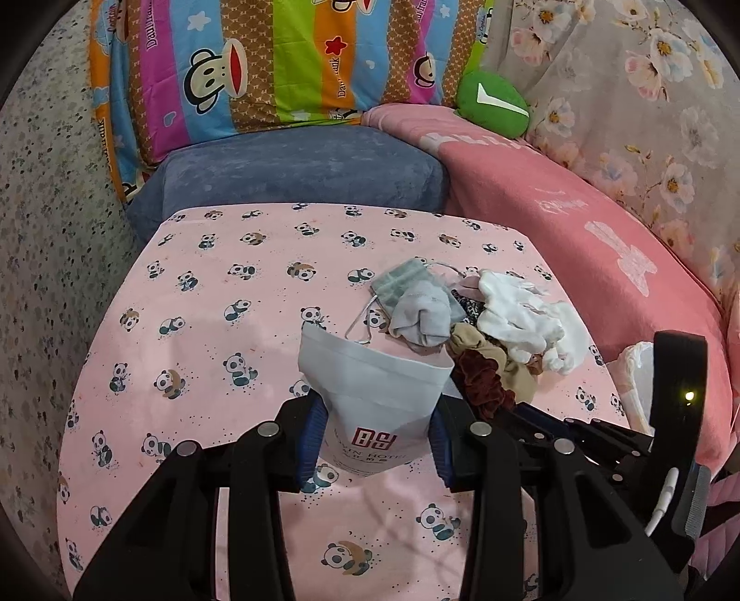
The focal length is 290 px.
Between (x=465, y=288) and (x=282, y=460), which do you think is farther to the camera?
(x=465, y=288)

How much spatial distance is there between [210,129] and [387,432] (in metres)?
0.865

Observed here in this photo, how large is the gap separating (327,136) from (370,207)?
1.541 feet

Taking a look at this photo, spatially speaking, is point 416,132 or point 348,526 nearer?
point 348,526

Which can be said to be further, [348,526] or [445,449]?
[348,526]

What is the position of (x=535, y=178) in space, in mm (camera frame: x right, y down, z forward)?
(430, -337, 632)

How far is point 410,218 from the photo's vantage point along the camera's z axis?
0.447 meters

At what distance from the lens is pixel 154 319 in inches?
9.87

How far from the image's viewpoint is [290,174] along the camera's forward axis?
1.685ft

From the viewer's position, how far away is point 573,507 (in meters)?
0.042

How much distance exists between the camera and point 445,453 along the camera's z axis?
0.244 ft

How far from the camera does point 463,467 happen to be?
67 millimetres

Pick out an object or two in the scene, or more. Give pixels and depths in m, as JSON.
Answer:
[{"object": "white bag", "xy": [375, 384], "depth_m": 0.099}]

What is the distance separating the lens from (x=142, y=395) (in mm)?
193

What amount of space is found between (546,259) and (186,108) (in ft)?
3.146

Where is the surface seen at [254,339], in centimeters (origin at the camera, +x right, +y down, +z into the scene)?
(-11.9, 3.6, 25.9)

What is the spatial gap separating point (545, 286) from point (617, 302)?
0.201 m

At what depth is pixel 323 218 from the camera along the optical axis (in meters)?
0.411
